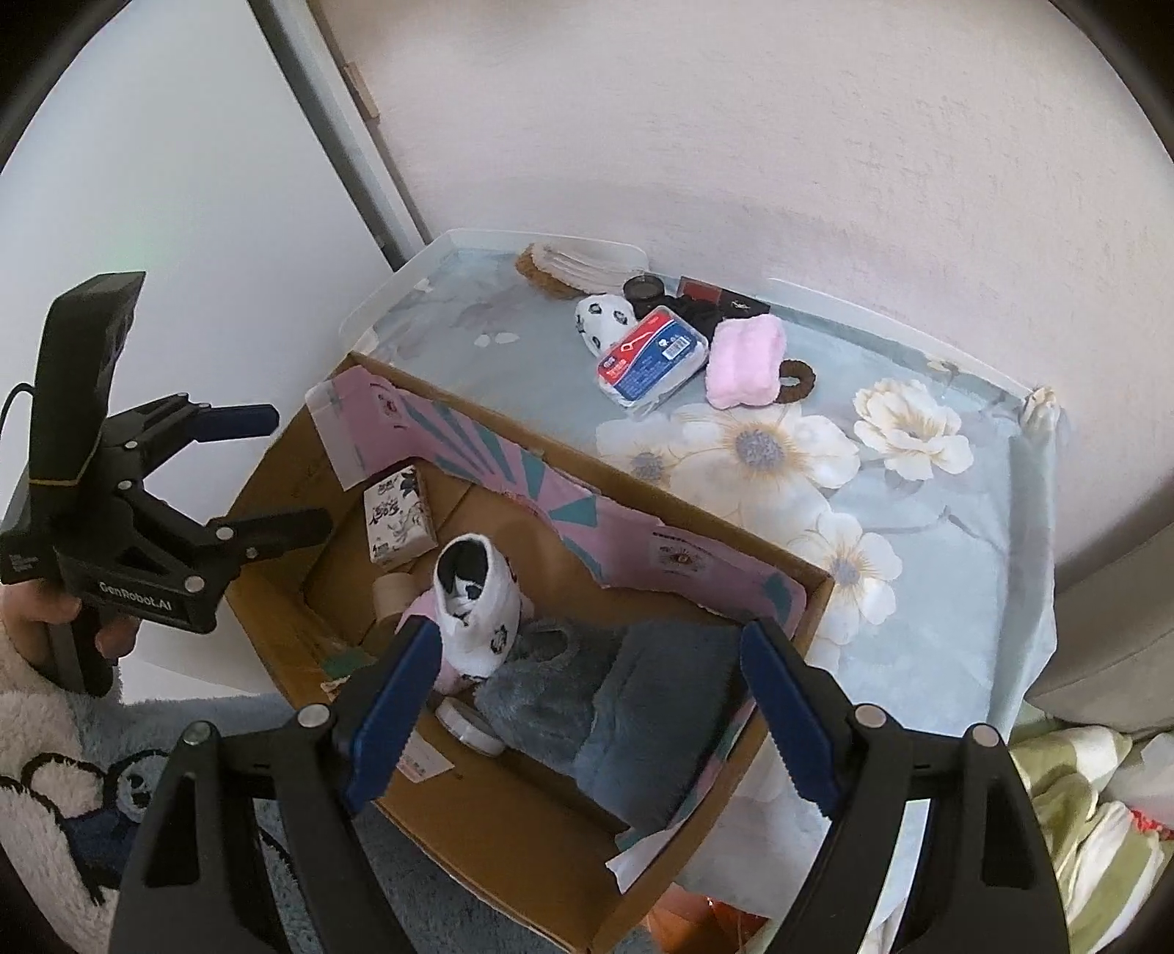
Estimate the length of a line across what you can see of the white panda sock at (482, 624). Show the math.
Actual size ≈ 6.8 cm
Edges: (478, 534), (485, 678)
Size in pixels = √((485 - 478)² + (678 - 534)²) = 144 px
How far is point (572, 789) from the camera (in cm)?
19.4
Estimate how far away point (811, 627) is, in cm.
13.6
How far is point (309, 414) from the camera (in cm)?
25.4
